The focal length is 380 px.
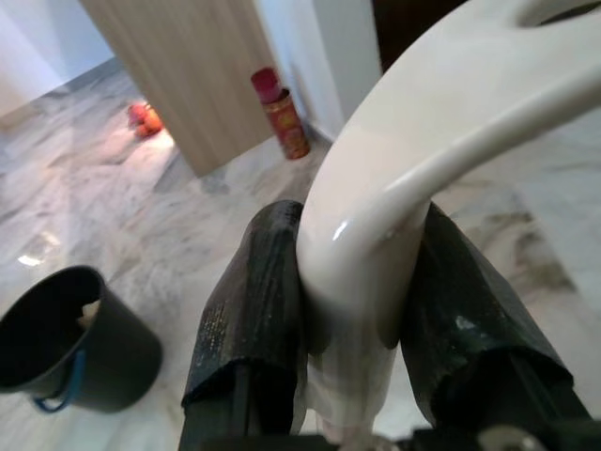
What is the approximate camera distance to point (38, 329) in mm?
911

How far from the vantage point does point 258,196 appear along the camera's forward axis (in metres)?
1.29

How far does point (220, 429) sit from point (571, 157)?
3.844ft

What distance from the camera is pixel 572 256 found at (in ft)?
2.78

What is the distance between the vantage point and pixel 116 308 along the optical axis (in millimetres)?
852

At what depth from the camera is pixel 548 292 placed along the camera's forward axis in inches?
32.65

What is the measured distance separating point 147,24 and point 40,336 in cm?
89.0

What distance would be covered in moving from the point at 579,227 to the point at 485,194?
0.22 meters

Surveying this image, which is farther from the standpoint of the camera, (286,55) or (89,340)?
(286,55)

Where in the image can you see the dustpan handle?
(394, 197)

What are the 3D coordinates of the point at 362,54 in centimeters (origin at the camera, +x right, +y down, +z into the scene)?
(15.7, -41.7, 96.3)

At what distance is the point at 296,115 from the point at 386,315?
4.065 ft

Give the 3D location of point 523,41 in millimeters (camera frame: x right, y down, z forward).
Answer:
(45, -36, 77)

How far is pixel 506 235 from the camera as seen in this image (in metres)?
0.91

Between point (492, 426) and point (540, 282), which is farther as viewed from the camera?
point (540, 282)

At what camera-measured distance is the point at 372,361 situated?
0.08 metres

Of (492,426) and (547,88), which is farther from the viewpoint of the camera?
(492,426)

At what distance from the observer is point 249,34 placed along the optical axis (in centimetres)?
124.5
